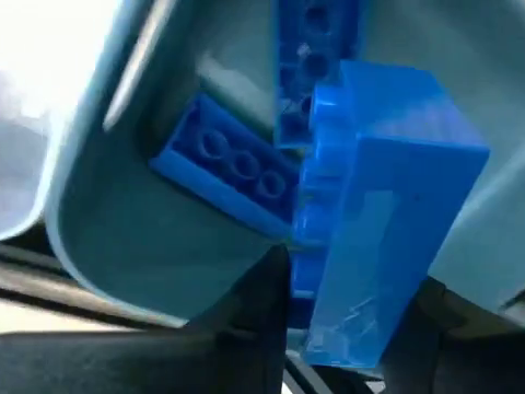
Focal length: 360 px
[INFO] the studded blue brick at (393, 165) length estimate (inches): 2.8
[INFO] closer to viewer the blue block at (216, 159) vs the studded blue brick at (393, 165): studded blue brick
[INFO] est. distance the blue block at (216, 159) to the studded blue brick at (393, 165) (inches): 3.9
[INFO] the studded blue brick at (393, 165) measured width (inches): 1.1
